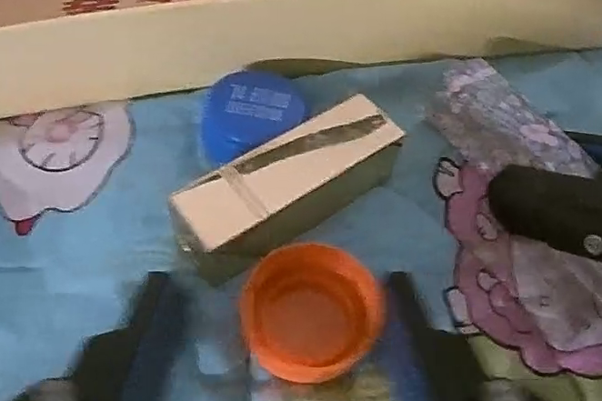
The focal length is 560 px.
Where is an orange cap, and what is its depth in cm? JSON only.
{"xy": [313, 313], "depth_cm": 12.3}
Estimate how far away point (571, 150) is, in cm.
14.0
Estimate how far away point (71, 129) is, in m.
0.154
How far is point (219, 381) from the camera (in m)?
0.113
